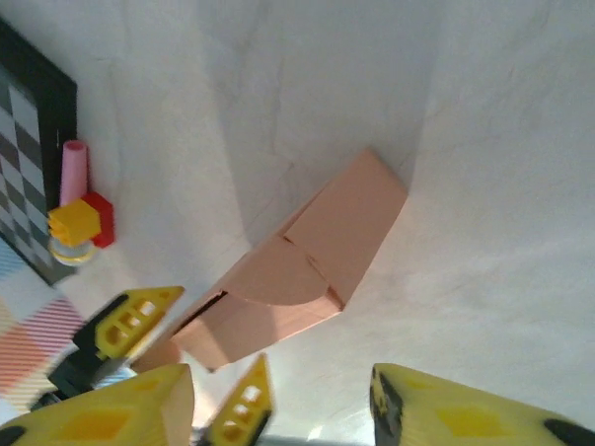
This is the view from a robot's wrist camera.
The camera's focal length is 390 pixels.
Query: Horizontally speaking, does the pink cylinder need to move left or right to be in the middle of the image?
Result: right
Query: Given the pink cylinder, is the paper box at (300, 276) left or right of it in the image?
Result: right
Query: The paper box at (300, 276) stays put; to reach it, must the pink cylinder move farther from the camera or closer to it?
Result: closer
Query: To put the paper box at (300, 276) at the pink cylinder, which way in the frame must it move? Answer with up or down.
Result: up
